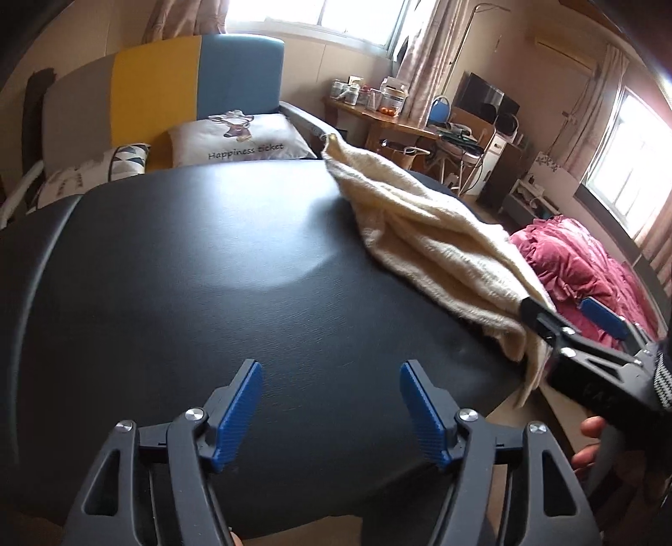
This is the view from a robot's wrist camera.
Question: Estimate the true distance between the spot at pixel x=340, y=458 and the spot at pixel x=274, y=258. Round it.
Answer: 0.21 m.

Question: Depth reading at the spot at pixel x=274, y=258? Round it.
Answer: 0.29 m.

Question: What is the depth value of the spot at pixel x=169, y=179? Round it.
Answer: 0.39 m.

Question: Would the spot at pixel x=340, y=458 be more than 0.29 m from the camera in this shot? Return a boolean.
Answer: False

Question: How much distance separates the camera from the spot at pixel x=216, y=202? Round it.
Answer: 0.35 m.

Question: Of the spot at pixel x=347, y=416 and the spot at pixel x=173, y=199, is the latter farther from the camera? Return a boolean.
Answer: True

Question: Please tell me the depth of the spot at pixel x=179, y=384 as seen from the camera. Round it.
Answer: 0.17 m.

